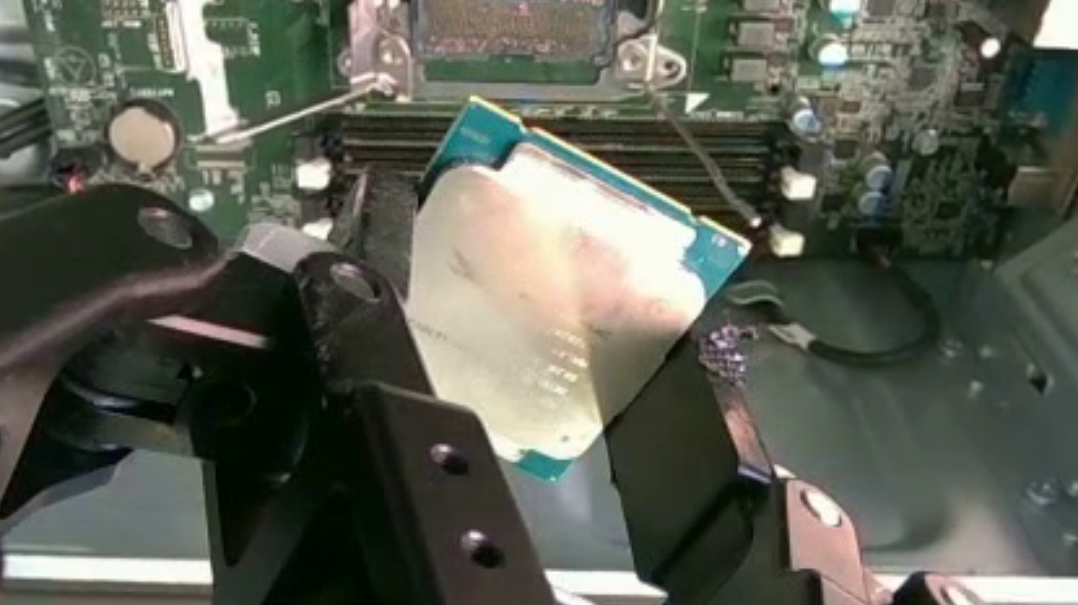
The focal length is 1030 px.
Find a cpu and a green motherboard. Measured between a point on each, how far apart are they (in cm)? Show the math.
Cpu: pixel (557, 323), depth ≈ 14.3 cm
Green motherboard: pixel (881, 27), depth ≈ 29.6 cm
Offset in the image plane ≈ 14.1 cm
Depth offset = 29.6 - 14.3 = 15.3 cm
Straight-line distance = √(offset in the image plane² + depth offset²) = √(14.1² + 15.3²) = 20.8 cm
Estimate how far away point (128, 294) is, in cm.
9.8
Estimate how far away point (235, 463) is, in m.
0.11
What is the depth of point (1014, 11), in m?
0.28
